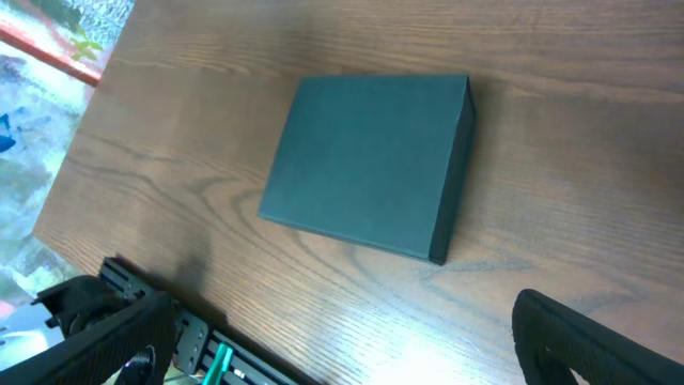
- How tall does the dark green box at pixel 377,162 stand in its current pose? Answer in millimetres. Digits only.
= 84
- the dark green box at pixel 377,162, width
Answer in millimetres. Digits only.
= 209
